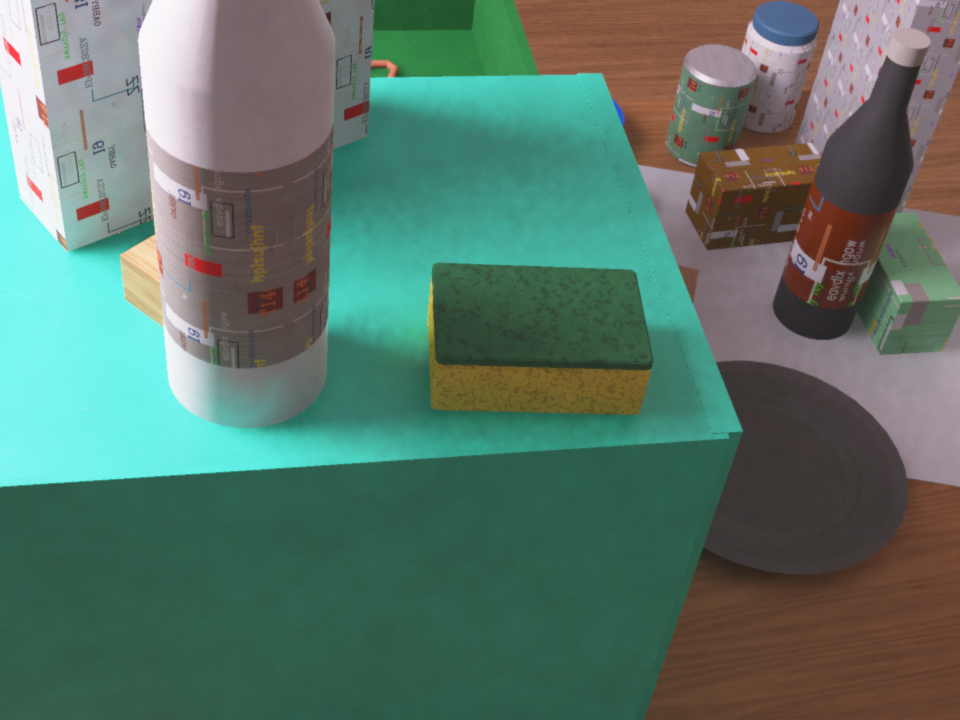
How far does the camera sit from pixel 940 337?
4.238 ft

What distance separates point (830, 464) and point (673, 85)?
1814 millimetres

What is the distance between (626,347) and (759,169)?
74.2 cm

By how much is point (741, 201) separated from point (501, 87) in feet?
1.731

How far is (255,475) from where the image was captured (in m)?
0.640

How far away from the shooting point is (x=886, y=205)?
119.3 cm

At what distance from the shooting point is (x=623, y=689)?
83.6cm

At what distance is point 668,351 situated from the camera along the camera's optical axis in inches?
28.26

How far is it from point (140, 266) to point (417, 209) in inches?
6.58

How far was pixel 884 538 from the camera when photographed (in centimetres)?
112.2

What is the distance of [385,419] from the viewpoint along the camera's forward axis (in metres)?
0.666

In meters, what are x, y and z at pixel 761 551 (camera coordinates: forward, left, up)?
(1.105, -0.222, -0.151)

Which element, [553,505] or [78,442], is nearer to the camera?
[78,442]

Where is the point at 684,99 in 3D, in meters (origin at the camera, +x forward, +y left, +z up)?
(1.428, -0.208, 0.265)

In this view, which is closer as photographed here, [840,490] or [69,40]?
[69,40]

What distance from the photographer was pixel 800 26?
145.0 centimetres

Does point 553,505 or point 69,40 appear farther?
point 553,505
